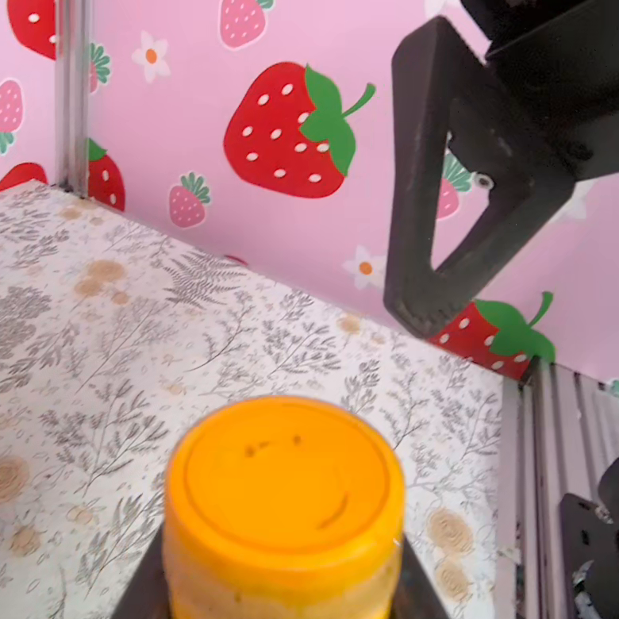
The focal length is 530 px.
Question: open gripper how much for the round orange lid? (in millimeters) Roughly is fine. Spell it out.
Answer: thirty millimetres

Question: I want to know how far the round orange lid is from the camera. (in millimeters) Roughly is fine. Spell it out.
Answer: seventy millimetres

